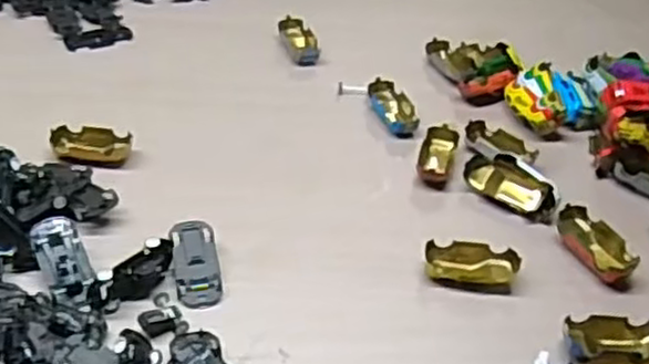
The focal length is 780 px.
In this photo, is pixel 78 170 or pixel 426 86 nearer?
pixel 78 170

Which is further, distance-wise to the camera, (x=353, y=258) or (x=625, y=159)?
(x=625, y=159)

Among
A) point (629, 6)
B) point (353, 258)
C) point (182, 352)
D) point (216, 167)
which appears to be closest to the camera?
point (182, 352)

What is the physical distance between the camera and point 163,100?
0.675m

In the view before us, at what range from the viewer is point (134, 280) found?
1.646 ft

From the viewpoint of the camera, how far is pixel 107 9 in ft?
2.592

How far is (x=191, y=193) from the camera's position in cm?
59.1

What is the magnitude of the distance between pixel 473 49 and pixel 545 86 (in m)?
0.112

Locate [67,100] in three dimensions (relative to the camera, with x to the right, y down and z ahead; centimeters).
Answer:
(-22.2, -7.1, 66.6)

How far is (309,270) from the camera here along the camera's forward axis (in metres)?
0.548

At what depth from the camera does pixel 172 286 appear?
0.511 m

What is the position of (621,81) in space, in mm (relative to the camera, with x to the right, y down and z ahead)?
(256, -87, 677)

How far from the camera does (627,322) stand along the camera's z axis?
1.675ft

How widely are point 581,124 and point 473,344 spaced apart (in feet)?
0.899

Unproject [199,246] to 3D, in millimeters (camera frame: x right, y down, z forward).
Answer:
(-85, 44, 530)

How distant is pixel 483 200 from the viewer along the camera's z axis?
0.613 m

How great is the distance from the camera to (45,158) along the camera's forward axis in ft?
1.980

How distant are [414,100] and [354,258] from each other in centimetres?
20.3

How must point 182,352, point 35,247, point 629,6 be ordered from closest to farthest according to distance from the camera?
point 182,352, point 35,247, point 629,6

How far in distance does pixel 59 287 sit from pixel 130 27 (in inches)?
13.71

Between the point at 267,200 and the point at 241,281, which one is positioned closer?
the point at 241,281

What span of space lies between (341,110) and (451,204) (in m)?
0.144

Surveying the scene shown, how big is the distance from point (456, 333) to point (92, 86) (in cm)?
38.6
